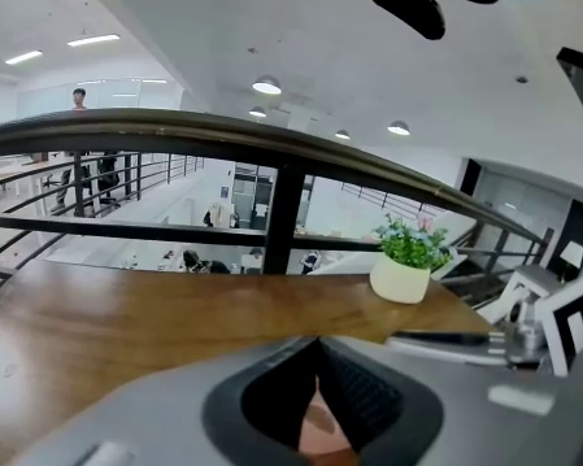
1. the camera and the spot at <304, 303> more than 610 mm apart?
no
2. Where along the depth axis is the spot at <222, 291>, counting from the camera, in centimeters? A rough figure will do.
around 31 cm
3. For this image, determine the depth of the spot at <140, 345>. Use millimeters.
around 184 mm
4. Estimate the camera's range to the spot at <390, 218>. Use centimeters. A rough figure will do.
around 37 cm
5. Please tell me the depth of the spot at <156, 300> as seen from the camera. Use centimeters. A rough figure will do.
around 25 cm
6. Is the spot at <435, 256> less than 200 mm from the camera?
no
